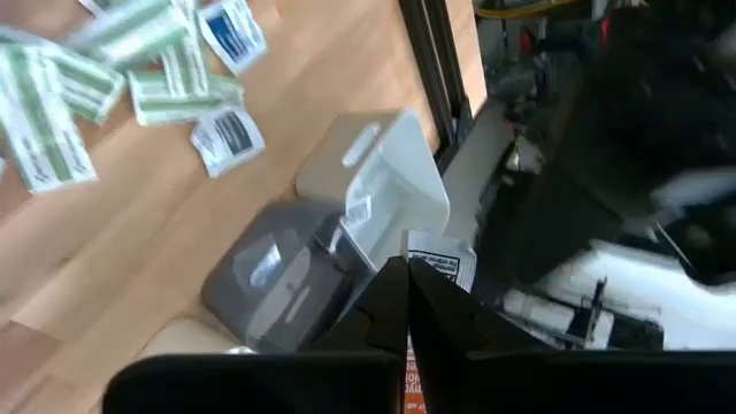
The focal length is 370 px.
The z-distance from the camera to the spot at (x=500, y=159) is 132 inches.
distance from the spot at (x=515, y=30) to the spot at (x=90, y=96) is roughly 105 inches
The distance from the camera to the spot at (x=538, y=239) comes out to 5 inches.
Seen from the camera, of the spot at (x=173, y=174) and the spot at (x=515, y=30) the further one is the spot at (x=515, y=30).
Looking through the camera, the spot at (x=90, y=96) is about 9 inches away.
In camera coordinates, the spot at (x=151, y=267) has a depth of 11 inches.
